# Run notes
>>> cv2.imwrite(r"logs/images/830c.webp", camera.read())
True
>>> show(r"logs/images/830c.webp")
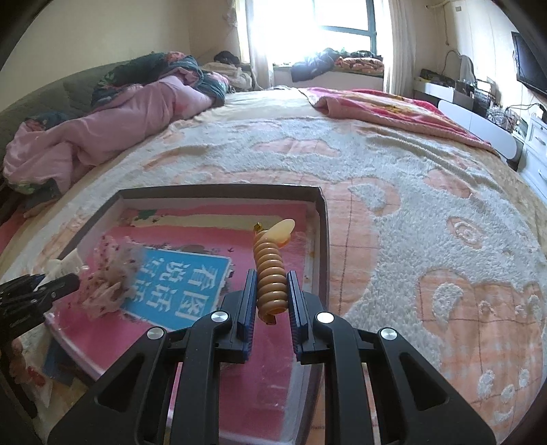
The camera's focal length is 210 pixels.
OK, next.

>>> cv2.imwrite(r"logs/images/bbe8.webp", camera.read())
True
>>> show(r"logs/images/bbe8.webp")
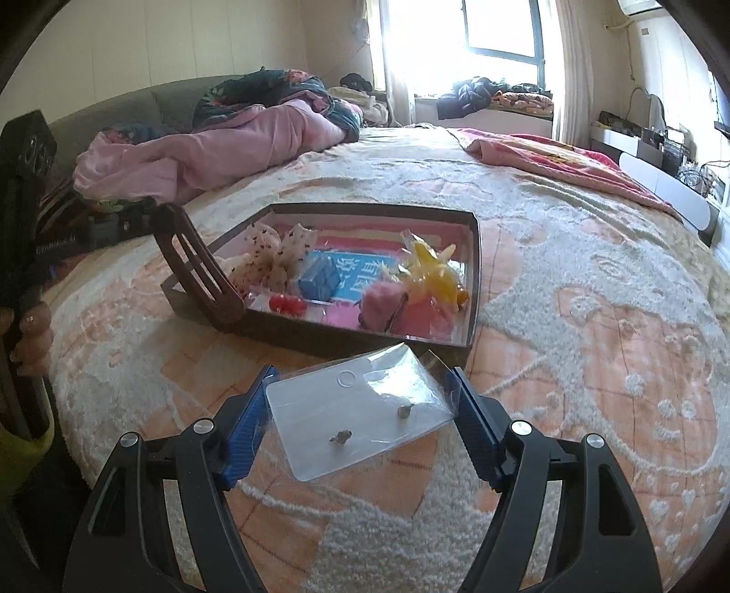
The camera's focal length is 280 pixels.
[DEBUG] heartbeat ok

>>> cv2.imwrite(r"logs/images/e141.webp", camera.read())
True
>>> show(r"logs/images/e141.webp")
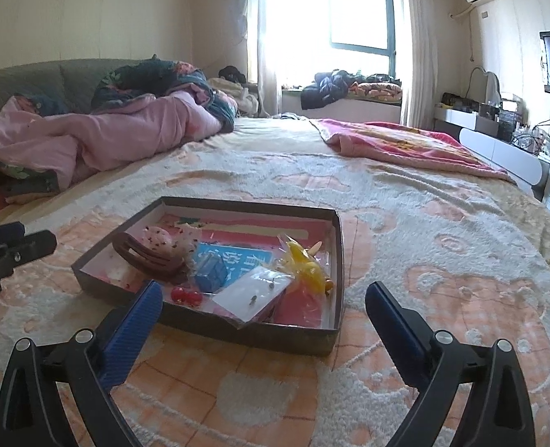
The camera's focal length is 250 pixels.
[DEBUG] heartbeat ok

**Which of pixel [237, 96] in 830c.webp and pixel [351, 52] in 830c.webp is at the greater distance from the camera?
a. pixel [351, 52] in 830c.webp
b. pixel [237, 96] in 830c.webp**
a

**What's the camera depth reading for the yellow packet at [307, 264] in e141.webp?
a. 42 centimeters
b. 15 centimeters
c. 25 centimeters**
c

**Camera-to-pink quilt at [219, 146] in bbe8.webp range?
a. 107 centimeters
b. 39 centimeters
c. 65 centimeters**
c

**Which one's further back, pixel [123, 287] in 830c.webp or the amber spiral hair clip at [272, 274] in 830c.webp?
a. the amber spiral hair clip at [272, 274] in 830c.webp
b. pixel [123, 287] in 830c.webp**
b

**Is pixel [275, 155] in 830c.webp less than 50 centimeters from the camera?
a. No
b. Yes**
b

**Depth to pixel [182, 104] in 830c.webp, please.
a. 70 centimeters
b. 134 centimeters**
a

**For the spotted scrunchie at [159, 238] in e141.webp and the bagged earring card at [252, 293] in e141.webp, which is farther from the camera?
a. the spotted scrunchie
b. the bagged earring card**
a

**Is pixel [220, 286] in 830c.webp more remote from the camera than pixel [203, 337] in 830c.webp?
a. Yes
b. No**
a

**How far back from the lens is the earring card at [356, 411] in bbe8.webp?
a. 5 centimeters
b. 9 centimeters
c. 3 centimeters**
b

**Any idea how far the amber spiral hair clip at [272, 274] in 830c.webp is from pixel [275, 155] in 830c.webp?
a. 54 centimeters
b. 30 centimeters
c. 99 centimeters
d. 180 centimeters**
b

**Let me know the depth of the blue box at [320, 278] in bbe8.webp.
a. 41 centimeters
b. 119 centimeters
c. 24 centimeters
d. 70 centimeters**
c

